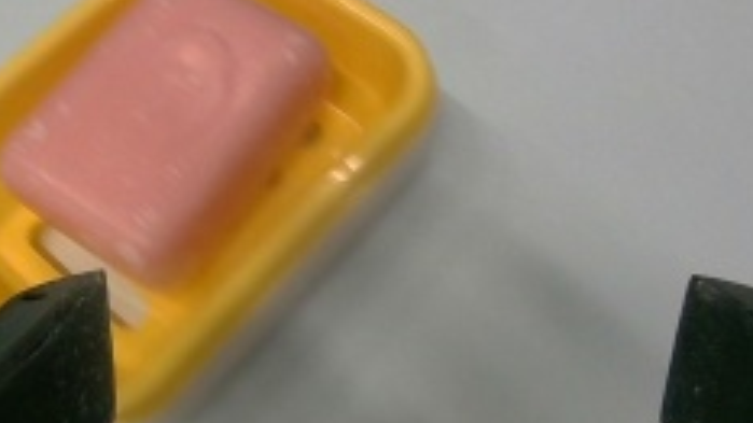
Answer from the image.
Grasp planning: width of the pink soap bar, in centimeters? A rough figure will do.

8 cm.

The pink soap bar is how far from the camera, in centimeters? A rough figure will do.

17 cm.

